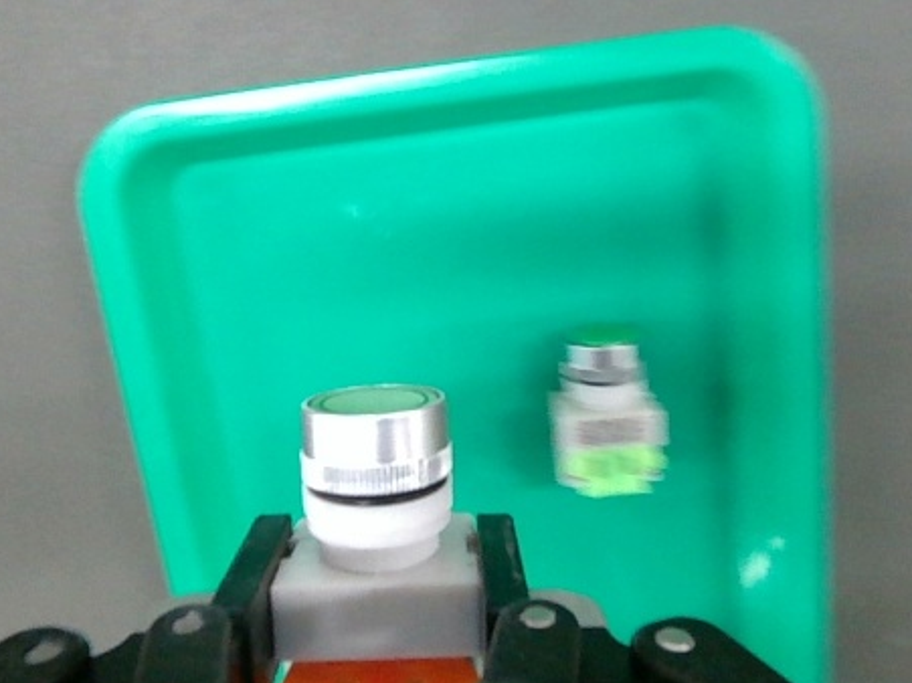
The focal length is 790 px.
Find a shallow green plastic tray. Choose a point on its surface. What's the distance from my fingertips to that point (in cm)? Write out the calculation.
Where the fingertips would meet: pixel (385, 593), depth ≈ 16.4 cm
Shallow green plastic tray: pixel (413, 227), depth ≈ 30.7 cm
Forward = object depth - fingertip depth = 30.7 - 16.4 = 14.3 cm
Right of the fingertips ≈ 0.2 cm
Down from the fingertips ≈ -9.0 cm
Distance = √(forward² + right² + down²) = √(14.3² + 0.2² + (-9.0)²) = 16.9 cm
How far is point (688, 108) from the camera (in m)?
0.294
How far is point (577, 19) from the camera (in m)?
0.288
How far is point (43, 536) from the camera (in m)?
0.343
